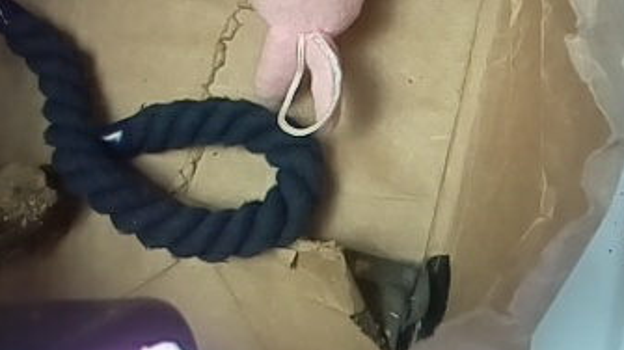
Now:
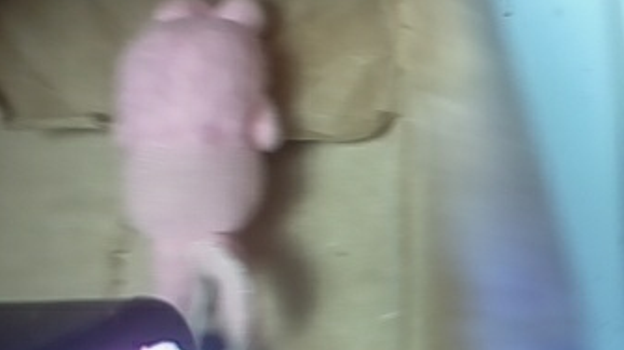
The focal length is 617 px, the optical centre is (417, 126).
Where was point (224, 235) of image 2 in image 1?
[326, 34]
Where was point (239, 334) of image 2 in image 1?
[323, 112]
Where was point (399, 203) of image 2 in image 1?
[466, 50]
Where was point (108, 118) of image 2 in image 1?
out of view
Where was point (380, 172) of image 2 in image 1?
[456, 21]
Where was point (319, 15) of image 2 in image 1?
out of view
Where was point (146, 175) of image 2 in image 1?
out of view
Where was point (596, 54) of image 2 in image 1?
out of view
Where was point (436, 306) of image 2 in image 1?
[478, 137]
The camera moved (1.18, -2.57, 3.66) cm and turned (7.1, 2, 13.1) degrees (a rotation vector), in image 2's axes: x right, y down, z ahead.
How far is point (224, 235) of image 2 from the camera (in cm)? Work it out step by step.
Same point in image 1: (326, 34)
Lens distortion: small
With the camera's turn undone = (326, 34) rotated by (-7.1, -2, -13.1) degrees = (295, 135)
Parallax in y = 135 - 235 = -100 px
Pixels from centre = 135 - 126 = 9 px
Depth = (focal length · move down - pixels from centre · move ahead) / parallax = (617 · (-2.57) - 9 · 3.66) / (-100) = (-1585.69 - 32.94) / (-100) = -1618.63 / (-100) = 16.2 cm
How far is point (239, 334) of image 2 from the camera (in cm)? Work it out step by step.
Same point in image 1: (323, 112)
Lens distortion: small
With the camera's turn undone = (323, 112) rotated by (-7.1, -2, -13.1) degrees = (308, 213)
Parallax in y = 213 - 334 = -121 px
Pixels from centre = 213 - 126 = 87 px
Depth = (focal length · move down - pixels from centre · move ahead) / parallax = (617 · (-2.57) - 87 · 3.66) / (-121) = (-1585.69 - 318.42) / (-121) = -1904.11 / (-121) = 15.7 cm
